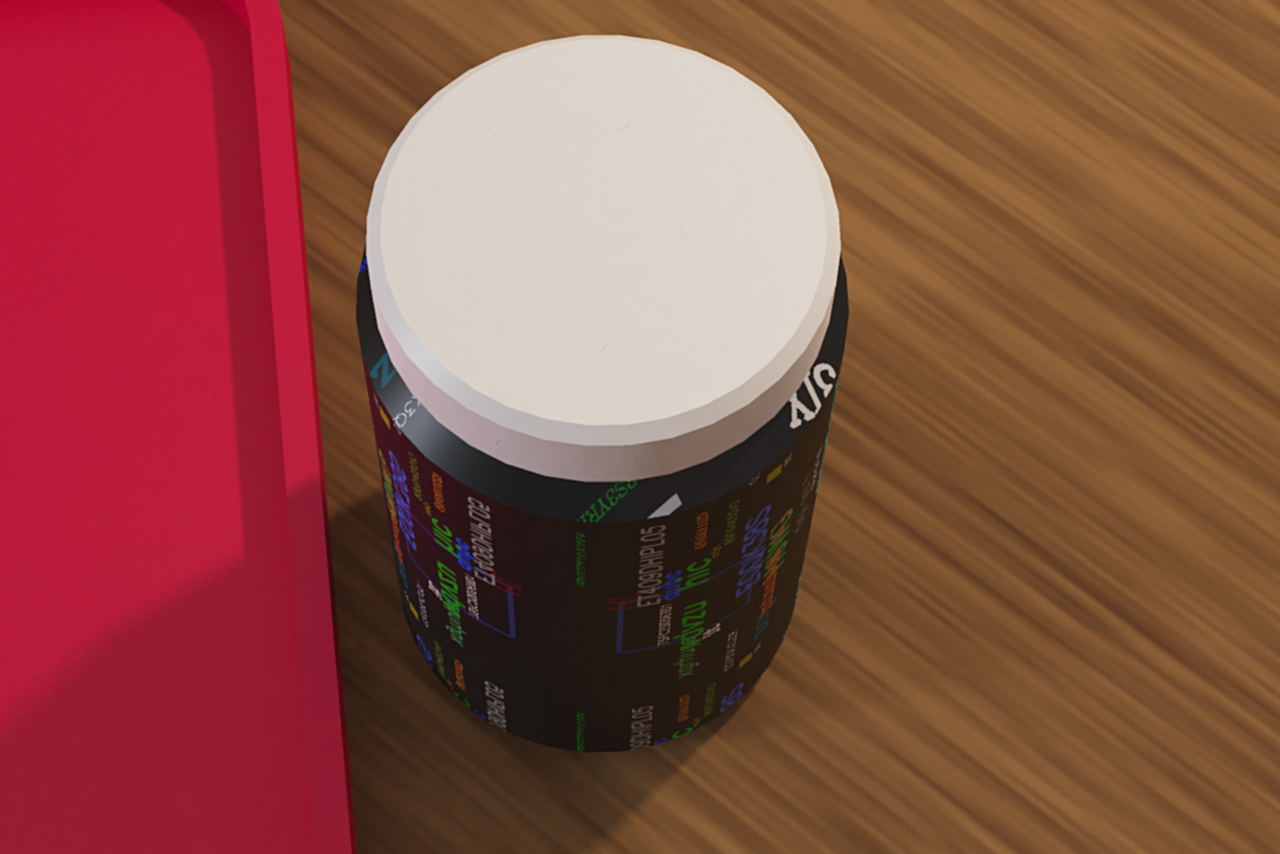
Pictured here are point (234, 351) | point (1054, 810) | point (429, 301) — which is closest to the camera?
point (429, 301)

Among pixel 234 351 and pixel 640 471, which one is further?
pixel 234 351

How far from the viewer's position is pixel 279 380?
458 mm

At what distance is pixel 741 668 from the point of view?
431 mm

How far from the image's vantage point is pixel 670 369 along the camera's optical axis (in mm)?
344

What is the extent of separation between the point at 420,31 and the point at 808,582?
5.33 inches

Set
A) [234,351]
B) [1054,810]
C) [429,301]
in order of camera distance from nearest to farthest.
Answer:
[429,301] < [1054,810] < [234,351]

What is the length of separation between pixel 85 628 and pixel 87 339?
56 mm

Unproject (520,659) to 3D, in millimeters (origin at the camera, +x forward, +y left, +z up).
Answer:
(408, 18, -36)

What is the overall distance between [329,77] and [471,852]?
156 mm

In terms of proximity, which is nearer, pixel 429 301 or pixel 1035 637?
pixel 429 301

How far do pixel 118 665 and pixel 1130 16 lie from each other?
230mm

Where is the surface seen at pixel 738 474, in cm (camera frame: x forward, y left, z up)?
(35.9, -1.3, -0.6)

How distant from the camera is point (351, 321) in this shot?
1.583 feet

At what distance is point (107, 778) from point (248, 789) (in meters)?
0.024

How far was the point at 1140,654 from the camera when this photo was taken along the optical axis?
0.457 m

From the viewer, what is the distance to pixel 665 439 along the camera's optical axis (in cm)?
34.2

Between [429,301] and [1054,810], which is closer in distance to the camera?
[429,301]

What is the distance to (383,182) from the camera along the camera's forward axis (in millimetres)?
357

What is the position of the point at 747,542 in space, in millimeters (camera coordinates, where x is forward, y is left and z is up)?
(380, -15, -17)

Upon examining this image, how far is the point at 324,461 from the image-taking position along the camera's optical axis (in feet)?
1.542

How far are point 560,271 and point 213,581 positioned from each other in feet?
0.433

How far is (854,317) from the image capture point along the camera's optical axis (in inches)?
19.10
